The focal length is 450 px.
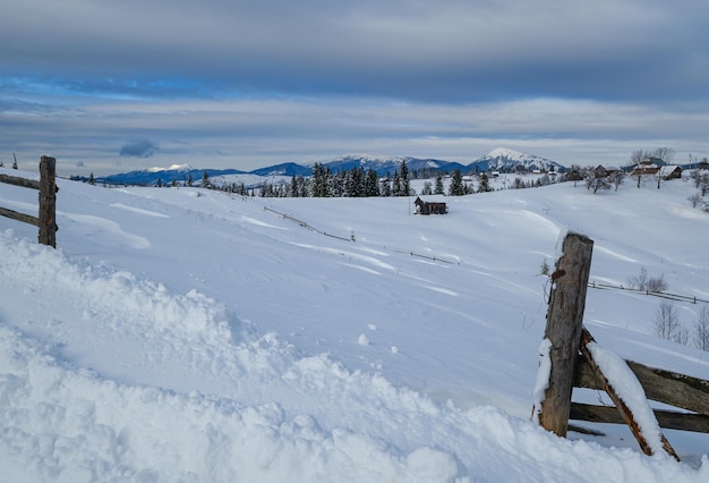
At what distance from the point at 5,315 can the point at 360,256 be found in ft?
56.5

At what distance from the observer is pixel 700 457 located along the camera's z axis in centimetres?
398

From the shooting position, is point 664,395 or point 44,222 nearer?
point 664,395

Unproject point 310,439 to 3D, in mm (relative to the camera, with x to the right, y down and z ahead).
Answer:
(-337, 1528, 3482)

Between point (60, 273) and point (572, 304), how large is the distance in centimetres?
760

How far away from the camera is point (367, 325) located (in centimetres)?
758

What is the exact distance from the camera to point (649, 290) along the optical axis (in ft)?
107

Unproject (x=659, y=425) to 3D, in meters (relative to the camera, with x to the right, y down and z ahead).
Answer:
(2.59, 1.56, 3.82)

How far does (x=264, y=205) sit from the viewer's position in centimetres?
5484

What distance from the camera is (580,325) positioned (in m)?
3.79

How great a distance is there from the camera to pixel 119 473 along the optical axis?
345cm

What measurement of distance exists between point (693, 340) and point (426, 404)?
26.8 metres

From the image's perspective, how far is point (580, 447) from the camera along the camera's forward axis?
11.7 ft

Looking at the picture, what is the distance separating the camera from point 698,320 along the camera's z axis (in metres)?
26.5

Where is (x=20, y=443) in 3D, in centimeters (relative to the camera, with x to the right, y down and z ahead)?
(-276, 167, 373)

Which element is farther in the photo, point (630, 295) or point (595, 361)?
point (630, 295)

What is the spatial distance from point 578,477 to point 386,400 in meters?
1.65

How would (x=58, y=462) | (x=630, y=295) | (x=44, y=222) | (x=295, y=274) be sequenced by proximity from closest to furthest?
(x=58, y=462) < (x=44, y=222) < (x=295, y=274) < (x=630, y=295)

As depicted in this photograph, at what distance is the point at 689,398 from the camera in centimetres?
372

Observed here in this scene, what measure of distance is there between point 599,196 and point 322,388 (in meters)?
87.1

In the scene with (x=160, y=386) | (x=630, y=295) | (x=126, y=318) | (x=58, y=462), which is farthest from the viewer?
(x=630, y=295)

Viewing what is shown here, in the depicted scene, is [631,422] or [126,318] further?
[126,318]

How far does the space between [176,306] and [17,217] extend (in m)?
5.97
